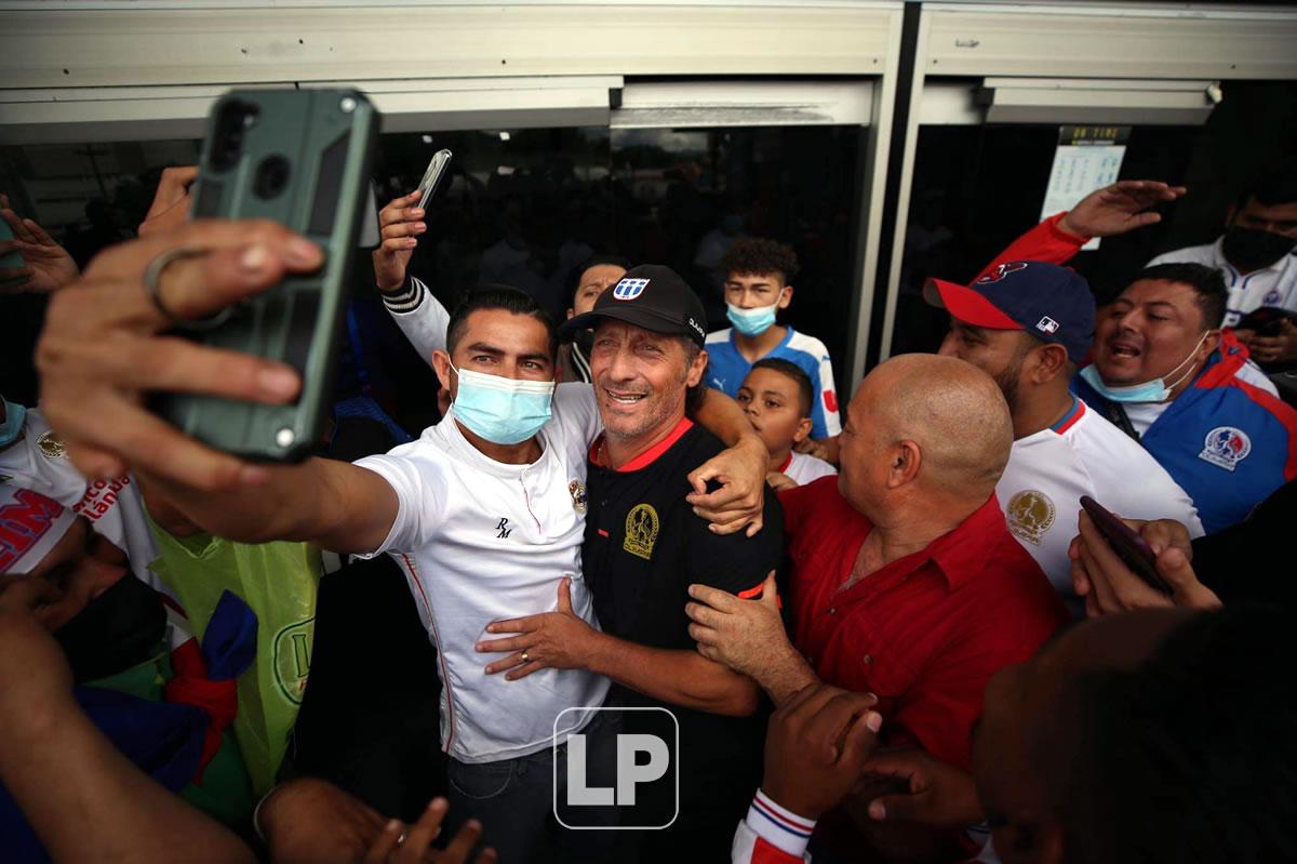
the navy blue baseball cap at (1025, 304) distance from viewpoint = 98.2 centimeters.
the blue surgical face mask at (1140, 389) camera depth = 111.7 centimeters.
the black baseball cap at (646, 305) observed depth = 82.9 centimeters.
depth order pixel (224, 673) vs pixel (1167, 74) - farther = Pixel (1167, 74).
